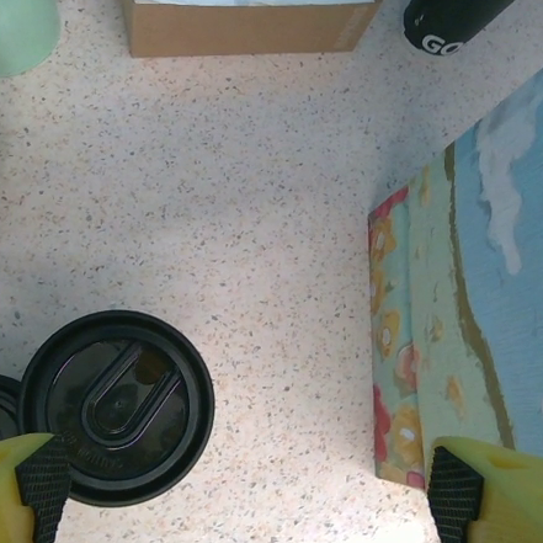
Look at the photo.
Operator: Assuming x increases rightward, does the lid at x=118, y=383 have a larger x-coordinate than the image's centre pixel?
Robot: no
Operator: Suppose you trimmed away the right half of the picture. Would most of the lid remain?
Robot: yes
